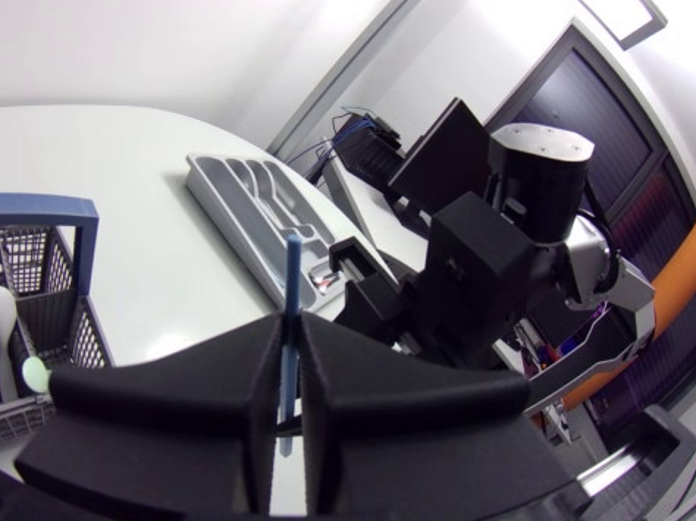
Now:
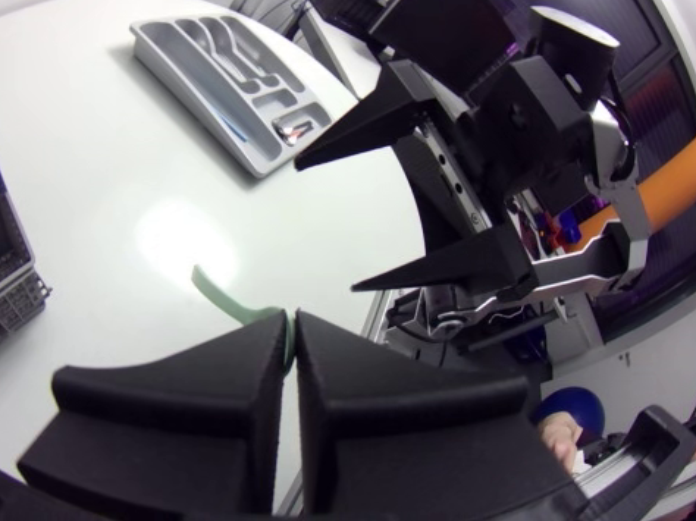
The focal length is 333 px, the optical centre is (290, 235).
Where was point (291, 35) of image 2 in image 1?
[315, 181]
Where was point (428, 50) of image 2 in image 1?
[437, 200]
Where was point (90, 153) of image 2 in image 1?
[144, 273]
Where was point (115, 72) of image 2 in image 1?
[167, 197]
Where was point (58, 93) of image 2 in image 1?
[115, 204]
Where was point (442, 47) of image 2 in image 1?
[453, 196]
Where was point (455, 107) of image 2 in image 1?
hidden
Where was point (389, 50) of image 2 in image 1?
[404, 200]
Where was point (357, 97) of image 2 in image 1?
[376, 247]
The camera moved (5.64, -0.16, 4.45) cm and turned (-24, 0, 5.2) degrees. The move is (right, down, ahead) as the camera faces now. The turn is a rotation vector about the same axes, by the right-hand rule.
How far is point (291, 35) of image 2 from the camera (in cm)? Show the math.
Same point in image 1: (315, 181)
Lens distortion: too large to triangulate
Estimated depth ≈ 130.2 cm
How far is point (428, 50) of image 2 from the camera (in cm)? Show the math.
Same point in image 1: (437, 200)
Lens distortion: too large to triangulate
Estimated depth ≈ 109.6 cm
